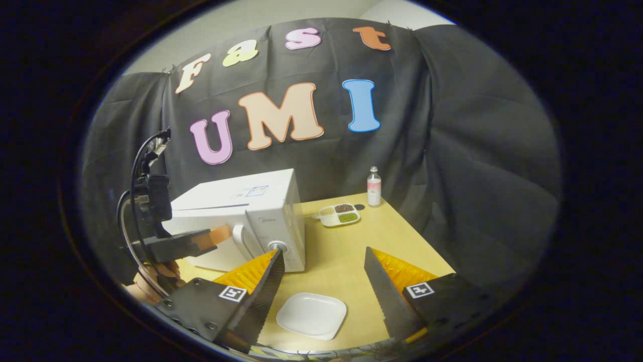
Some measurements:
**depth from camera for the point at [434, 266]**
Approx. 28.3 centimetres

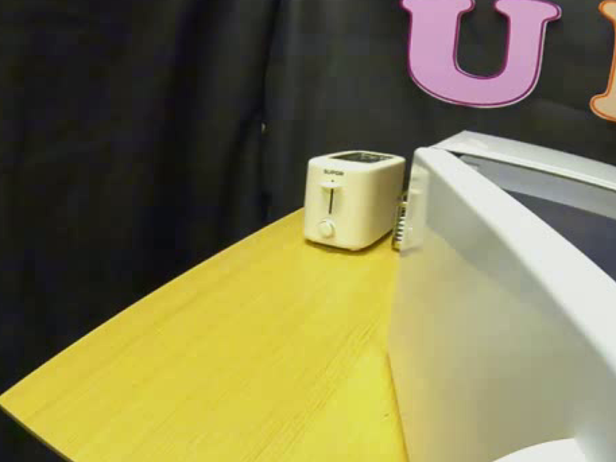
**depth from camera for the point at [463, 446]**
Approx. 17.6 centimetres

